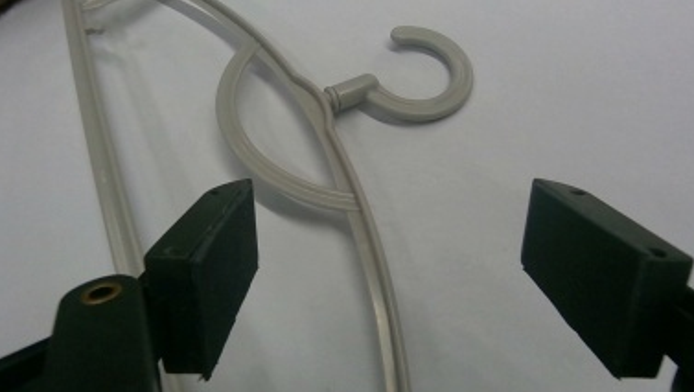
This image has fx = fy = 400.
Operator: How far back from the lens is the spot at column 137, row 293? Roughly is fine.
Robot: About 7 centimetres.
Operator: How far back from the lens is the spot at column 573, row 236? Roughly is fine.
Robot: About 8 centimetres.
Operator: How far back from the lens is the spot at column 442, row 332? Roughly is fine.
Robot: About 16 centimetres.
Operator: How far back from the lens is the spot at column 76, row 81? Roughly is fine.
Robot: About 24 centimetres.
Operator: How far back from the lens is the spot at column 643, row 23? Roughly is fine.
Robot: About 22 centimetres.
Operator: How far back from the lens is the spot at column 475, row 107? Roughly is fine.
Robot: About 21 centimetres.
